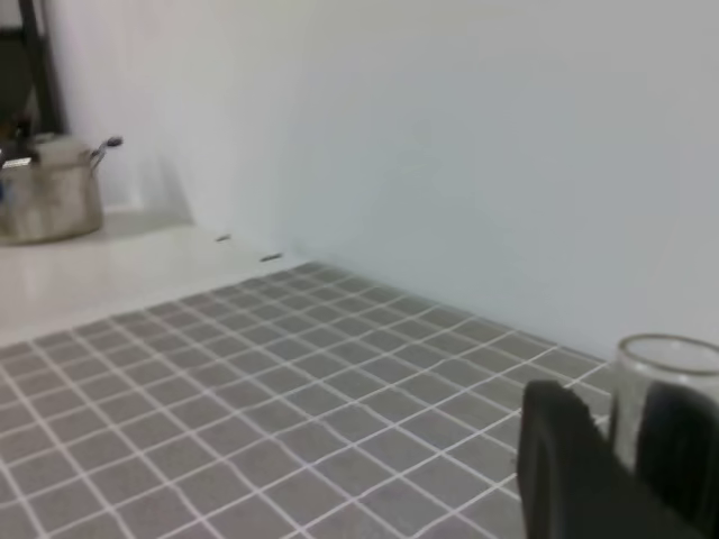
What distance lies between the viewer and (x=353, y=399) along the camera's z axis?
543 millimetres

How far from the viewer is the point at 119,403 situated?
0.55 metres

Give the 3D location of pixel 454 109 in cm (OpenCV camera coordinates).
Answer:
(10.2, -17.1, 65.6)

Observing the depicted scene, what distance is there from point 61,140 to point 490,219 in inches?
31.22

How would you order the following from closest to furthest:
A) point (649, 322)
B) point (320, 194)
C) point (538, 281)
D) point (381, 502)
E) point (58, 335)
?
1. point (381, 502)
2. point (649, 322)
3. point (538, 281)
4. point (58, 335)
5. point (320, 194)

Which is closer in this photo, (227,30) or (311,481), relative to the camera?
(311,481)

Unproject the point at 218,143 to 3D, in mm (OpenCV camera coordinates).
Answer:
(-195, -220, 1037)

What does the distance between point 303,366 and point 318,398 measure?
0.06 meters

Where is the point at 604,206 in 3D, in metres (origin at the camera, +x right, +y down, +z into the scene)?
(0.210, -0.067, 0.560)

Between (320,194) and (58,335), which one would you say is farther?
(320,194)

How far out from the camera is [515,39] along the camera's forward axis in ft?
1.92

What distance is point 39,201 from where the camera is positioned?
1080 millimetres

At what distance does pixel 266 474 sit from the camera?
44.9 cm

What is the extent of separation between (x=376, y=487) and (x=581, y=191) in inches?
12.08

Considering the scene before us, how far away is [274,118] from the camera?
89.9cm

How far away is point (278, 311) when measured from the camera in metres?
0.74

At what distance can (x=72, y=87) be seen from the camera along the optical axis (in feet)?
4.83

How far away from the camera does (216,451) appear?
476 millimetres

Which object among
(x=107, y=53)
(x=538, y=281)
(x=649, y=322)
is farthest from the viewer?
(x=107, y=53)

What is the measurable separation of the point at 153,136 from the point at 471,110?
74.3 centimetres

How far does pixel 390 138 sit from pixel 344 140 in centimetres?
8.1

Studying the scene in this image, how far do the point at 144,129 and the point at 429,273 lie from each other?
721 millimetres

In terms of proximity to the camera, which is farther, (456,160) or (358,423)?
(456,160)
